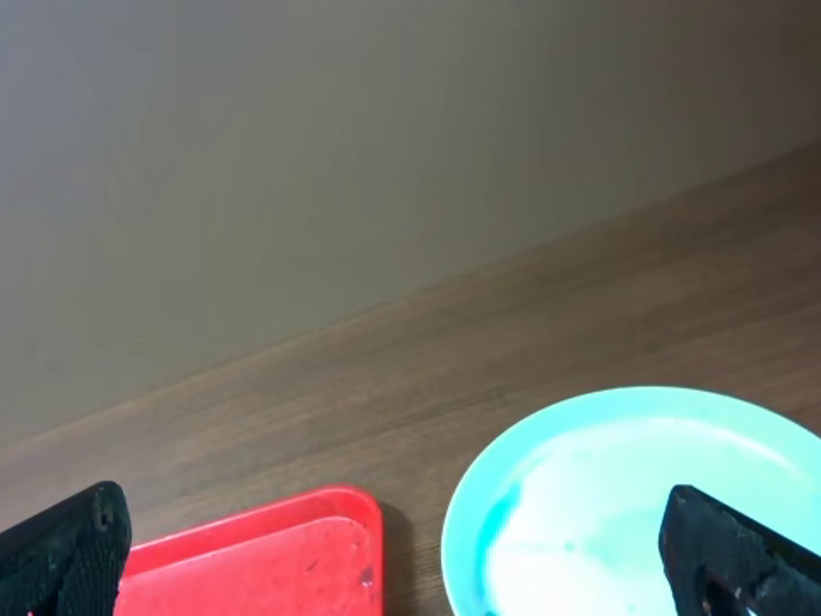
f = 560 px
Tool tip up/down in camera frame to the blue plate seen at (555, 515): down
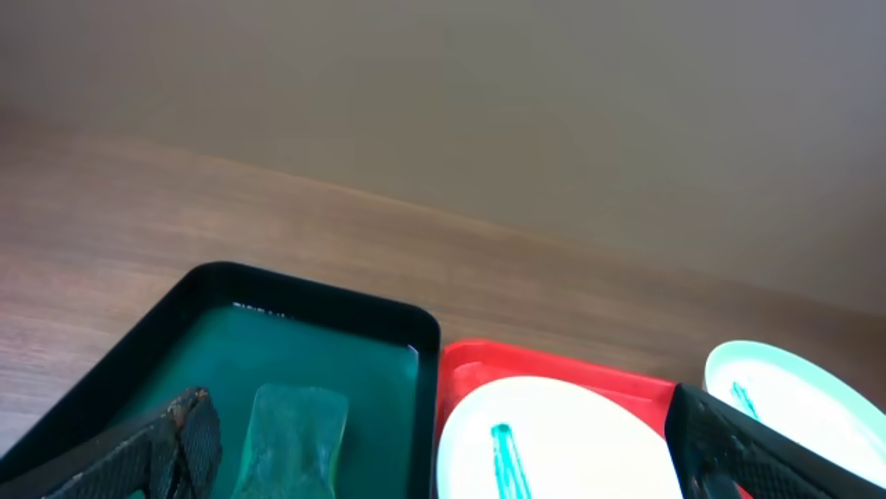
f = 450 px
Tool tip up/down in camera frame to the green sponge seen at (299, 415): down
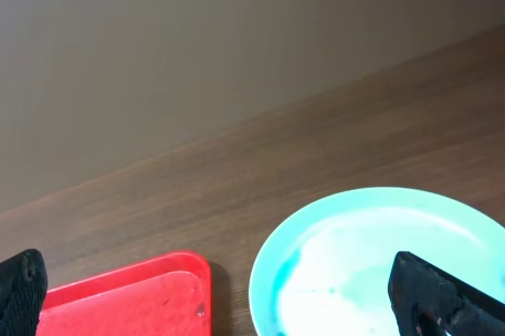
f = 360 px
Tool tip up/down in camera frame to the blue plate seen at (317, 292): down
